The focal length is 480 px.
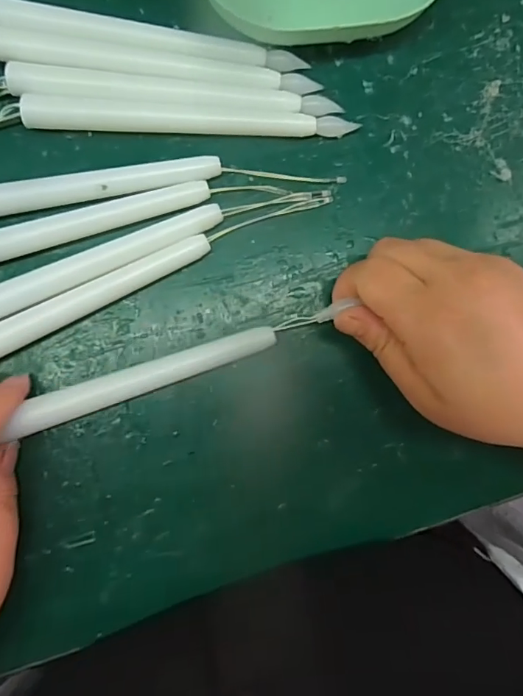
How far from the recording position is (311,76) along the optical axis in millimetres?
250

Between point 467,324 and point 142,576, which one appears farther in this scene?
point 142,576

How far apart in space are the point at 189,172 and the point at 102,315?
3.44 inches

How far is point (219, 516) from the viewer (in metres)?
0.26

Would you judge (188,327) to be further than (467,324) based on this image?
Yes

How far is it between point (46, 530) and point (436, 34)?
343 millimetres

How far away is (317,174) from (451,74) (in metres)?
0.10

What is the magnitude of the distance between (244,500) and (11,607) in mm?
116

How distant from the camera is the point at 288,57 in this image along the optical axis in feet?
0.81

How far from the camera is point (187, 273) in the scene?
0.25m

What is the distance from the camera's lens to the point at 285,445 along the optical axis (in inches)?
10.26

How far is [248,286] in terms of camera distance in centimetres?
25.5

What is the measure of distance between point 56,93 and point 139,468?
0.20 meters

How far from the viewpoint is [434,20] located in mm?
259

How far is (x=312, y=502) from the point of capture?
260 millimetres

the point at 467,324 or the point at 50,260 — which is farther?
the point at 50,260

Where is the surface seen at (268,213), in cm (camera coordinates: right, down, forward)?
(0.4, -7.4, 25.4)

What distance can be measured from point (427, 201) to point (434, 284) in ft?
0.27

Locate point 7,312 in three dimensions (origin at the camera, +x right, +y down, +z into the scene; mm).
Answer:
(-127, -20, 247)

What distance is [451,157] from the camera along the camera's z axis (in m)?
0.26

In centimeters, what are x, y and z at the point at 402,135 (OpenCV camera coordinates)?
(8.1, -12.3, 25.8)
